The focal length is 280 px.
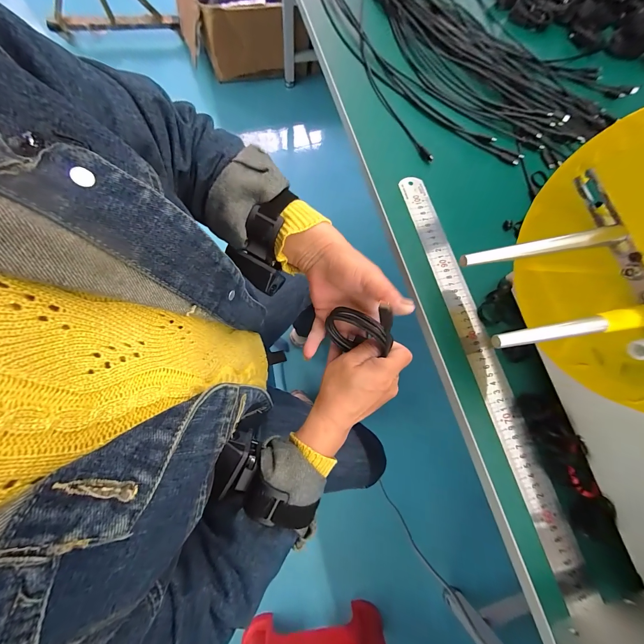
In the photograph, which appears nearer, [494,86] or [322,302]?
[322,302]

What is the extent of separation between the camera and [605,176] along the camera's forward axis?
198 millimetres

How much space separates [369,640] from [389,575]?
0.856 ft

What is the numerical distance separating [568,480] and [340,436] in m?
0.259

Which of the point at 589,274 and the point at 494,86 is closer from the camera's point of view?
the point at 589,274

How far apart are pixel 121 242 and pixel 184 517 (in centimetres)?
15.6

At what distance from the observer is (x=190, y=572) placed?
21.1 cm

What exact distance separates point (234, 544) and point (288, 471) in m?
0.068

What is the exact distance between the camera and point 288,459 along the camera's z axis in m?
0.254

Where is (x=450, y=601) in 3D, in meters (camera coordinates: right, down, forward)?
(0.401, 0.873, 0.874)

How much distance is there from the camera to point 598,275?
21.4cm

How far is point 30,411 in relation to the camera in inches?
4.60

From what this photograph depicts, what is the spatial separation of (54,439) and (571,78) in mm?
841

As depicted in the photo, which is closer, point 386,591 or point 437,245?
point 437,245

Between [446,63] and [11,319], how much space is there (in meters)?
0.679

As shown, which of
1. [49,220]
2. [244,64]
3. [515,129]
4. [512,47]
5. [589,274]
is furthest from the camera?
[244,64]

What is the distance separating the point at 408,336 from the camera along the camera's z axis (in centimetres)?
109.8

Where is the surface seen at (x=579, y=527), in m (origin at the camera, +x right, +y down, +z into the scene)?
(0.265, 0.212, 0.289)

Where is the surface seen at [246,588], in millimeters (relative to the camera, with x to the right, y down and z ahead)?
(-61, 217, 228)

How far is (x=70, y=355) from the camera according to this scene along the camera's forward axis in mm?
132

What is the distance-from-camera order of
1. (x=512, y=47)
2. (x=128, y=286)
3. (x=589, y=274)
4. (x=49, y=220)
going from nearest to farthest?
(x=49, y=220) < (x=128, y=286) < (x=589, y=274) < (x=512, y=47)

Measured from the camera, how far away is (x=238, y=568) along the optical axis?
229 millimetres

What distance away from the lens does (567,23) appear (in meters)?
0.540
